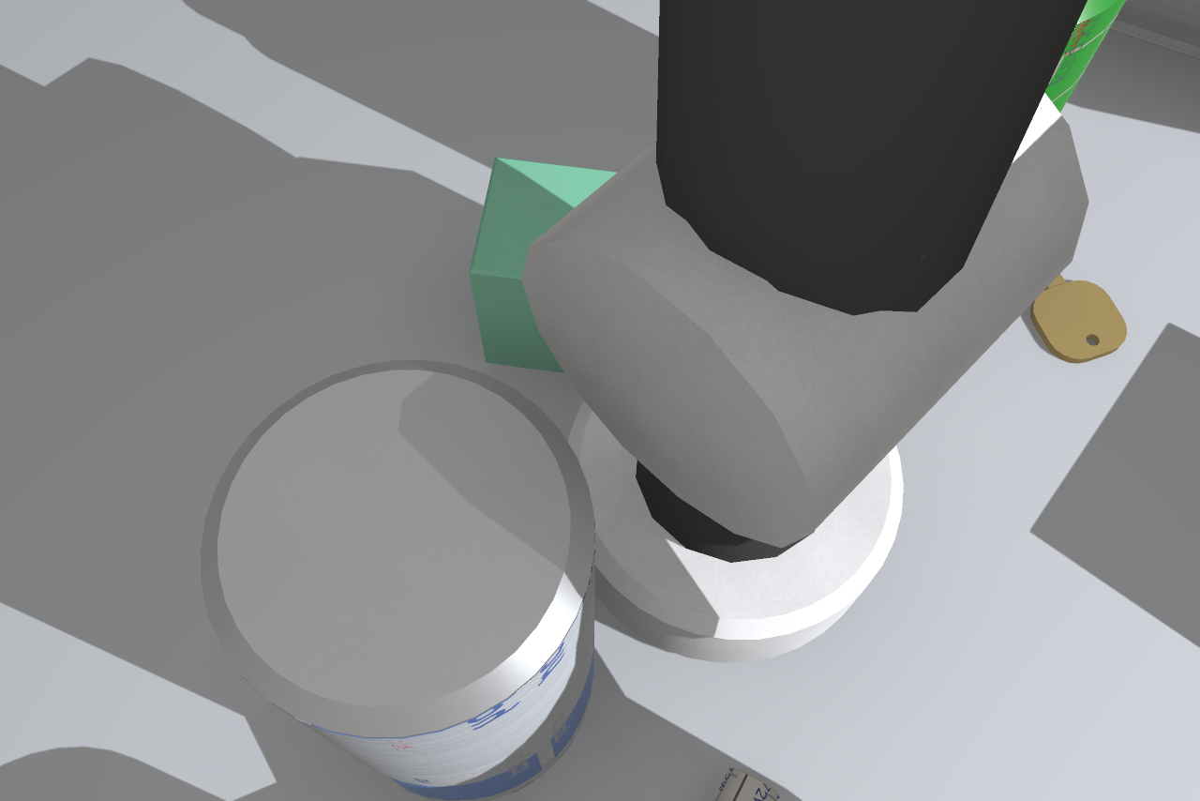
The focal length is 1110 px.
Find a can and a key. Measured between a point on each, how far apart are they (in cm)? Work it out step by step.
Can: at (412, 575), depth ≈ 17.9 cm
Key: at (1077, 321), depth ≈ 33.6 cm
Difference in the image plane ≈ 18.3 cm
Depth difference = 33.6 - 17.9 = 15.7 cm
Straight-line distance = √(difference in the image plane² + depth difference²) = √(18.3² + 15.7²) = 24.1 cm
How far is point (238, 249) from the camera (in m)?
0.348
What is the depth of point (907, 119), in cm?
12.4
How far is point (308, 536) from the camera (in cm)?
18.2
